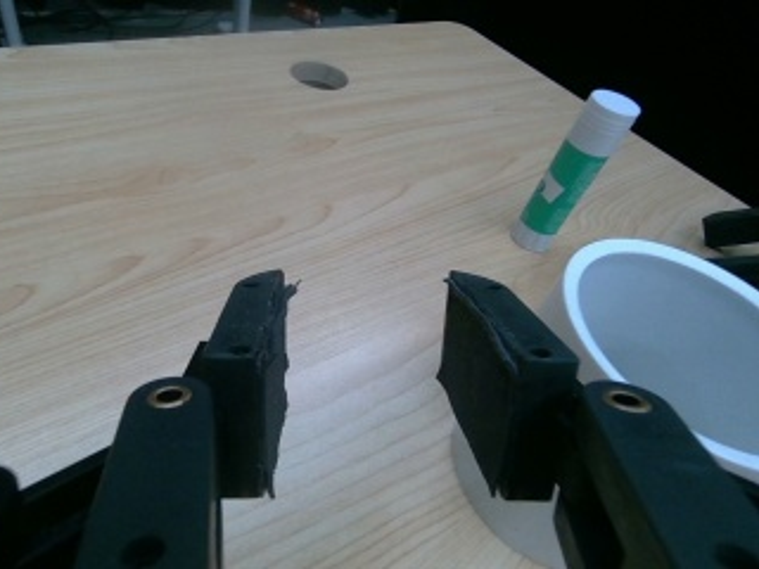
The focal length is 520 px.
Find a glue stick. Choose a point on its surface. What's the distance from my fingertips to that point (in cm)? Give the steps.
Where the fingertips would meet: at (362, 314), depth ≈ 11.2 cm
Glue stick: at (598, 129), depth ≈ 26.2 cm
Forward = object depth - fingertip depth = 26.2 - 11.2 = 15.0 cm
Right of the fingertips ≈ 13.6 cm
Down from the fingertips ≈ -8.6 cm
Distance = sqrt(forward^2 + right^2 + down^2) = sqrt(15.0^2 + 13.6^2 + (-8.6)^2) = 22.0 cm
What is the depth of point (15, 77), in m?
0.35
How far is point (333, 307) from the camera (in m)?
0.26
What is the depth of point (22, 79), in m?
0.35
